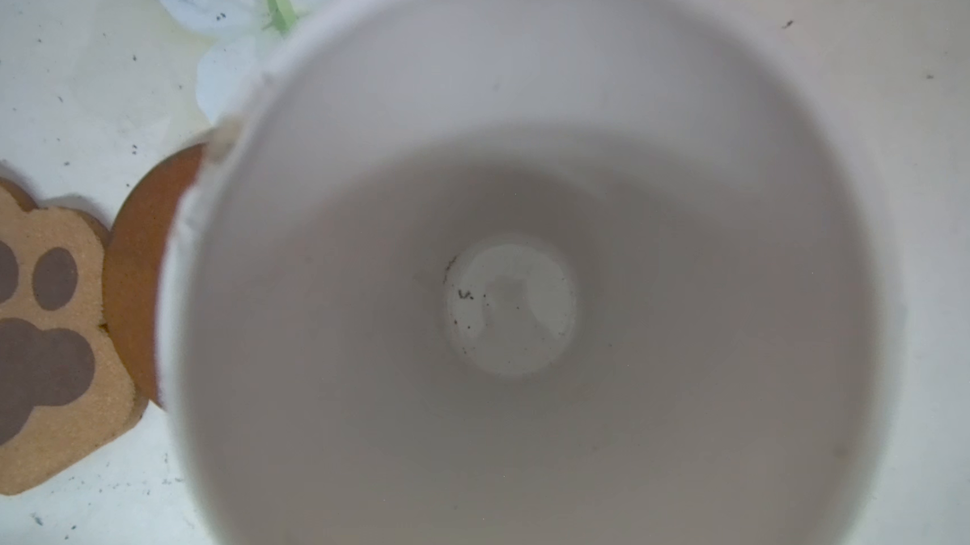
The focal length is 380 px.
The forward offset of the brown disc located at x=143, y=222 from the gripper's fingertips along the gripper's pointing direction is 0.090 m.
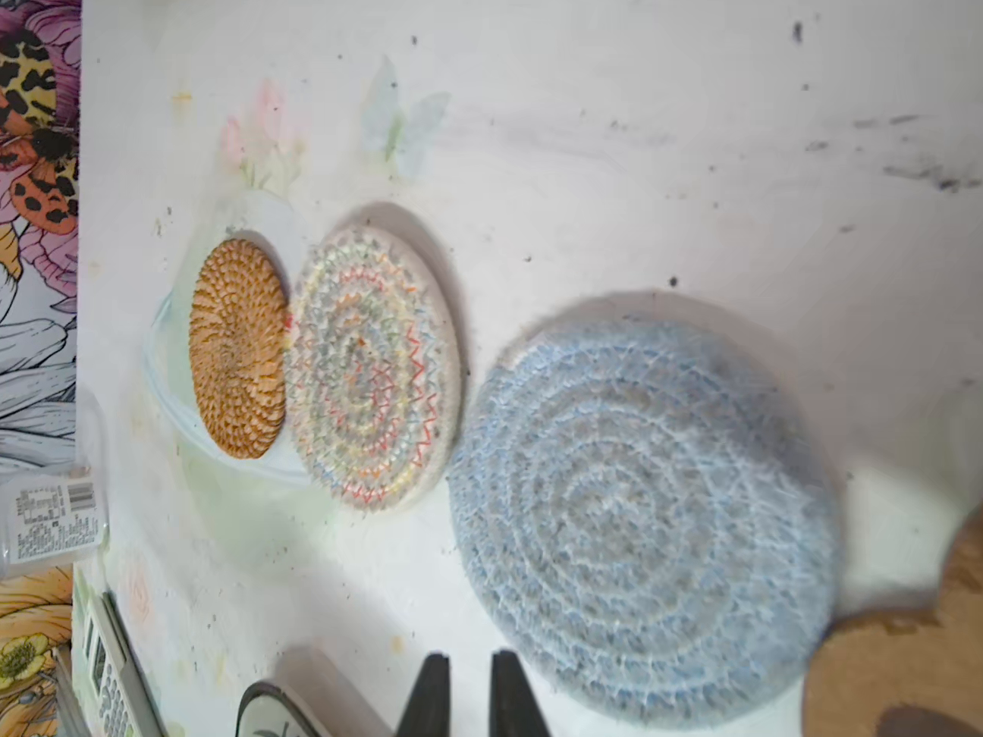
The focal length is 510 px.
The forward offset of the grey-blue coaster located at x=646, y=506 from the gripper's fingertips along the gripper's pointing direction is 0.043 m.
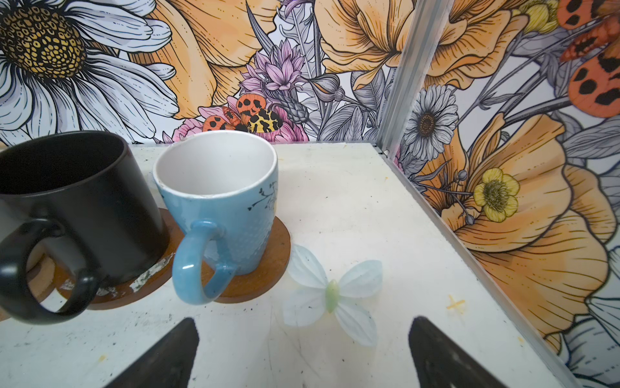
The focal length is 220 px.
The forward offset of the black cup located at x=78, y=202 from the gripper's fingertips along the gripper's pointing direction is 0.065 m.
